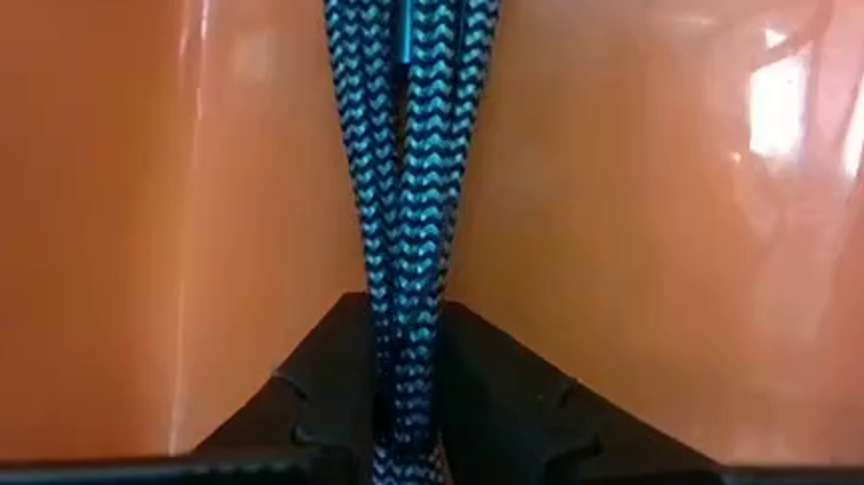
For the orange bin at pixel 35,235, give the up-or-down offset from the gripper's boresight in the wrist image.
=> Go 1.8 centimeters up.
State the lateral offset of the orange bin at pixel 35,235 with respect to the gripper tips.
=> From here, 6.0 centimeters left.
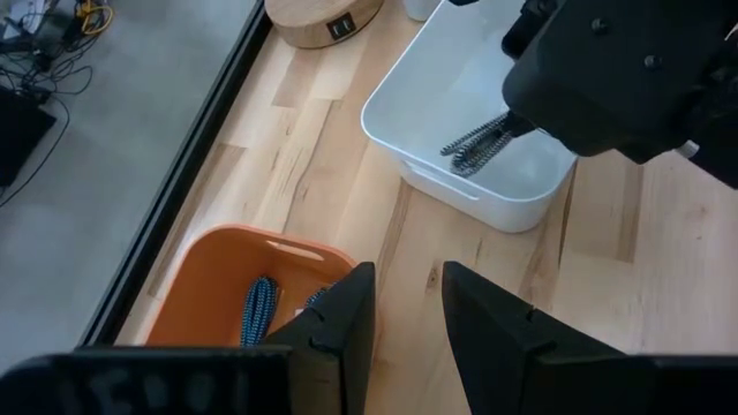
For the white bin at pixel 436,97, give the up-or-down offset from the gripper's boresight in the wrist image.
=> Go 3.7 centimeters up.
State the lateral offset of the white bin at pixel 436,97 with respect to the gripper tips.
=> From here, 4.5 centimeters right.
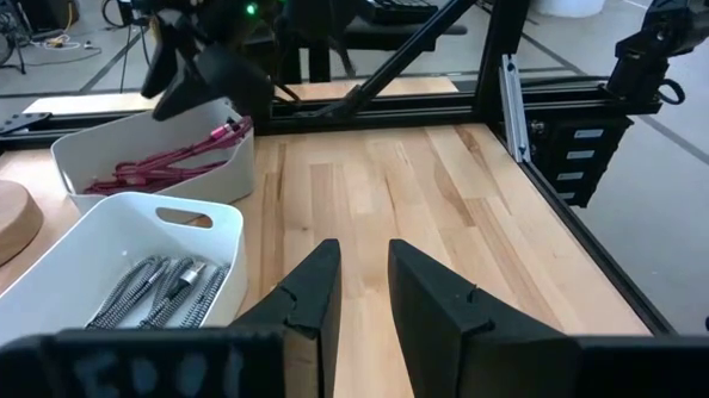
For the white bin at pixel 49,303, give the up-or-down offset from the gripper's boresight in the wrist image.
=> Go 13.0 centimeters down.
State the lateral offset of the white bin at pixel 49,303 with respect to the gripper tips.
=> From here, 22.7 centimeters left.
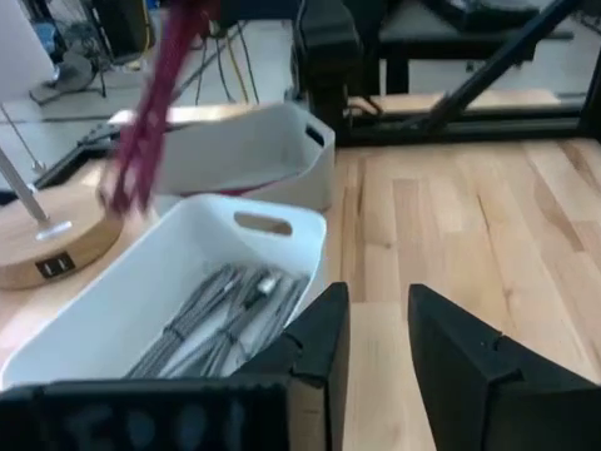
For the white bin at pixel 92,343, give the up-or-down offset from the gripper's boresight in the wrist image.
=> Go 11.5 centimeters down.
State the lateral offset of the white bin at pixel 92,343 with respect to the gripper tips.
=> From here, 18.6 centimeters left.
